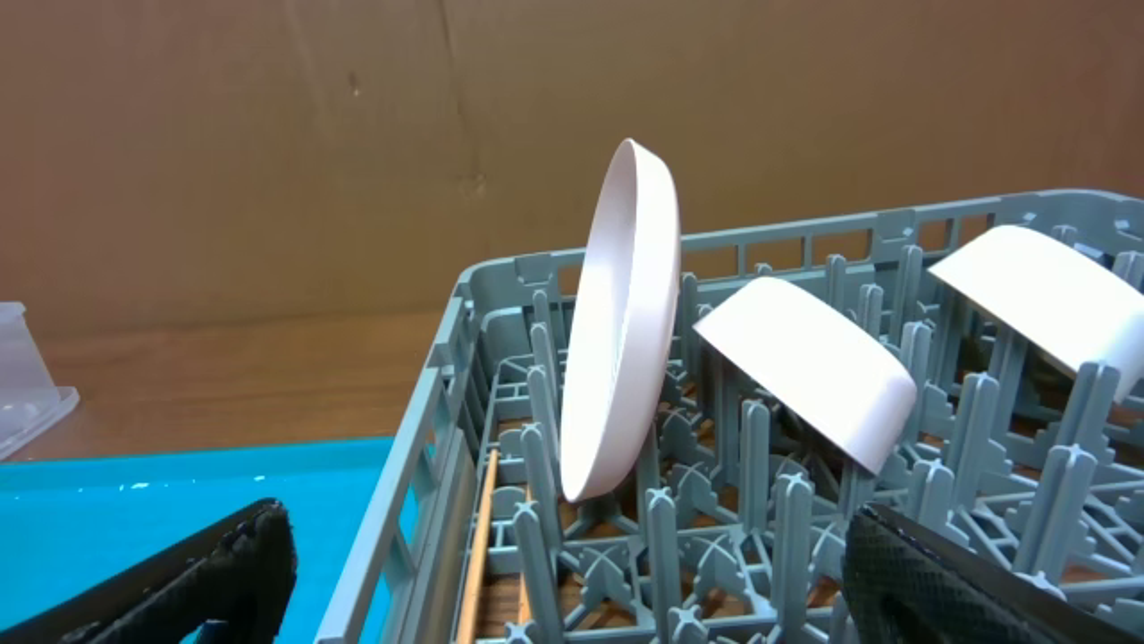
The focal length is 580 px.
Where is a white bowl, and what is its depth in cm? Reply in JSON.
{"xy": [808, 355], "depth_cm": 25.9}
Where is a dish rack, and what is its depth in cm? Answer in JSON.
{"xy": [705, 564], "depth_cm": 26.9}
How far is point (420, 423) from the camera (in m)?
0.276
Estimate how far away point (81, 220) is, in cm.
64.8
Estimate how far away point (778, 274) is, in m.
0.466
